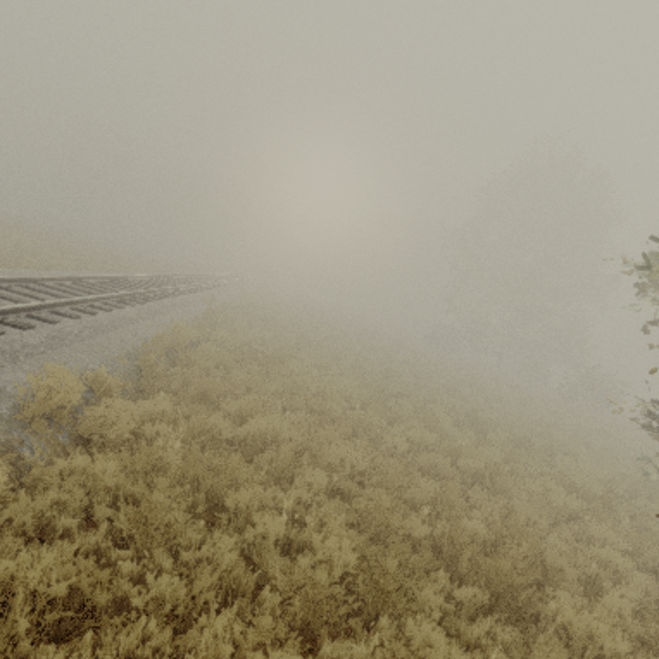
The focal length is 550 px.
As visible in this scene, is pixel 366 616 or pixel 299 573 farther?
pixel 366 616

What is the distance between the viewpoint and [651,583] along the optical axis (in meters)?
7.15

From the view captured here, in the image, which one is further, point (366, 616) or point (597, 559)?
point (597, 559)

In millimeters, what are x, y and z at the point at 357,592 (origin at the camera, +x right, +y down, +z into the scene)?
(273, 2482, 5010)

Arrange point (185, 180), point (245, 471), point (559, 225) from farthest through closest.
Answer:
point (185, 180), point (559, 225), point (245, 471)

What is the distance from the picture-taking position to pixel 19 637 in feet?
11.9

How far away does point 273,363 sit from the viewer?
14.2 metres

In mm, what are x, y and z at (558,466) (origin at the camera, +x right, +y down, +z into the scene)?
(5786, 3486, 13323)

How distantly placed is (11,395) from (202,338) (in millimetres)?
9902

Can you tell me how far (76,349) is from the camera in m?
9.92

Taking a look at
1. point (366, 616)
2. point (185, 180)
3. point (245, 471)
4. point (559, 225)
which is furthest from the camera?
point (185, 180)

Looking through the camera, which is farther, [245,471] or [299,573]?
[245,471]

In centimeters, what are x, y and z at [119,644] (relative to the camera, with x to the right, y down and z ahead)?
(-136, 207, 357)

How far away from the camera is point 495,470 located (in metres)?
11.0

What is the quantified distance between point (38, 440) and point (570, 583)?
6.46 m

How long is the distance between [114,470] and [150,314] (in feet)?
36.0

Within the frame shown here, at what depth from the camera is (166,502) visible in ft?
16.3

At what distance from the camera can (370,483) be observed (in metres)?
8.34

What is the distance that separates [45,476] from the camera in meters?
5.47
